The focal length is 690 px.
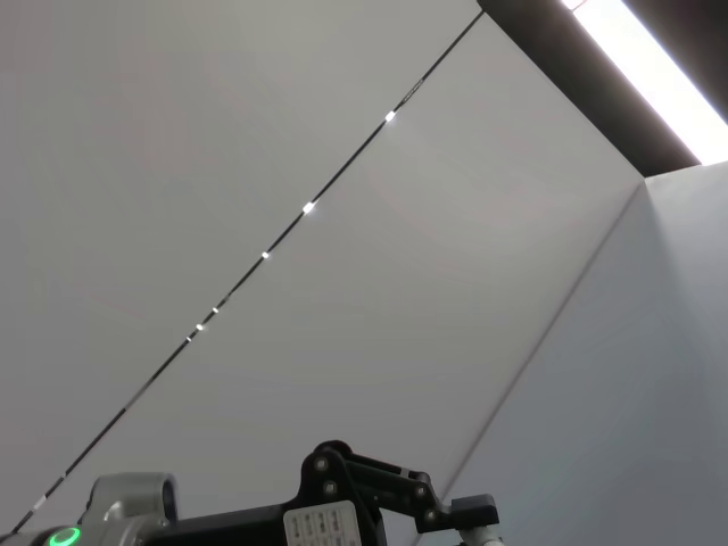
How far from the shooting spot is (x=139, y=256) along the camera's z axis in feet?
2.474

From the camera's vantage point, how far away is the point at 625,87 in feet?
9.818

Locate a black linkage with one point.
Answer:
(387, 501)

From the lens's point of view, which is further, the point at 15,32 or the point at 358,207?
the point at 358,207

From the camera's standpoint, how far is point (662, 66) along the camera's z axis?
2.776 m

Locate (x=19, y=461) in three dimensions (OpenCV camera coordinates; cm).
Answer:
(-34.2, 18.2, 67.7)

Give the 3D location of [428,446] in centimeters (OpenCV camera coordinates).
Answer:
(7.0, 21.2, 84.9)

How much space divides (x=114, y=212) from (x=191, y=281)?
11.0cm

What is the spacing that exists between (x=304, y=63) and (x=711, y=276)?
54.7 cm

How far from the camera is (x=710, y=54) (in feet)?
9.186

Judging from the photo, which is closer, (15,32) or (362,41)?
(15,32)

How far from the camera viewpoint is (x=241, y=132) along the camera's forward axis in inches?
32.48

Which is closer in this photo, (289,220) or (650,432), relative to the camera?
(650,432)

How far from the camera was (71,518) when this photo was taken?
689 mm

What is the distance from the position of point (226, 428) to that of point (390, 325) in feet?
0.763

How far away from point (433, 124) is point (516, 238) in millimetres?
193

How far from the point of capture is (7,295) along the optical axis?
2.268 feet

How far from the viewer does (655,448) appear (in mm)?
669
